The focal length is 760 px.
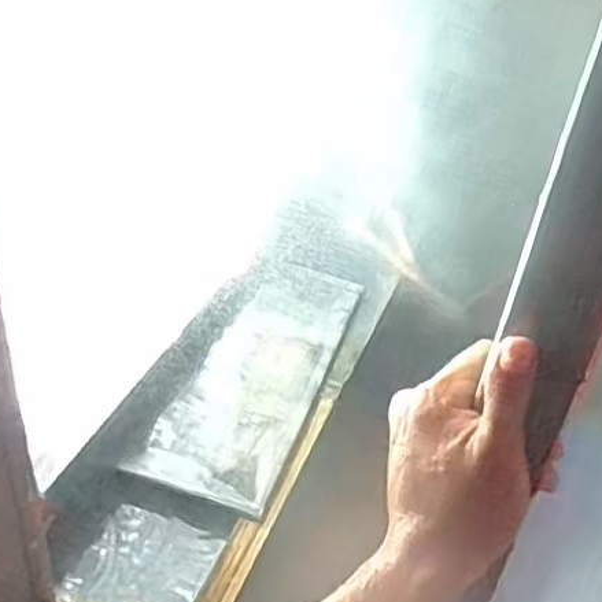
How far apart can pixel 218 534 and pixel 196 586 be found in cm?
4.8

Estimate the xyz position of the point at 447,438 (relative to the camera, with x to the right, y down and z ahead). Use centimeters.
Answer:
(7.0, 6.5, 36.2)

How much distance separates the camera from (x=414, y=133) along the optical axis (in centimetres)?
95.6

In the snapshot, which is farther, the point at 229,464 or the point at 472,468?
the point at 229,464

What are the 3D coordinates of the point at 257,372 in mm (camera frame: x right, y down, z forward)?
(-46, 74, 797)

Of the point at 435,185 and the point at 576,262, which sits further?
the point at 435,185

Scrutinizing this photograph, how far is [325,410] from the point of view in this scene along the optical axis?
2.618 feet

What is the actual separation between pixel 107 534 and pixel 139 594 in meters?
0.058

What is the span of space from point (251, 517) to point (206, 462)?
0.219ft

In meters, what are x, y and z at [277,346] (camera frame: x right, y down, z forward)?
(-0.026, 0.050, 0.837)

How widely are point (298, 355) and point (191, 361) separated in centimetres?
12.9

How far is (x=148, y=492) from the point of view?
0.692 m

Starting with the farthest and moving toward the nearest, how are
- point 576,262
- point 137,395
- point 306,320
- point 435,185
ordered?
point 435,185
point 306,320
point 137,395
point 576,262

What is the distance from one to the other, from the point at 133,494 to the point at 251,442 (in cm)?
12.5

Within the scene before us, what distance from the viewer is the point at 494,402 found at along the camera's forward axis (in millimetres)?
346

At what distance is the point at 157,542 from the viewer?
67.7cm

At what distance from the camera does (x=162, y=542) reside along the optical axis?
0.679m

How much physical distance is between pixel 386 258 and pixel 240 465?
37.6 centimetres

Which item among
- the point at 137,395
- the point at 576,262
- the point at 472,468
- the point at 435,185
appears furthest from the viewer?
the point at 435,185

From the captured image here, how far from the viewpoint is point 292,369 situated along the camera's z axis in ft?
2.696

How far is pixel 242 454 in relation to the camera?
0.740 meters

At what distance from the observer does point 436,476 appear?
1.184ft
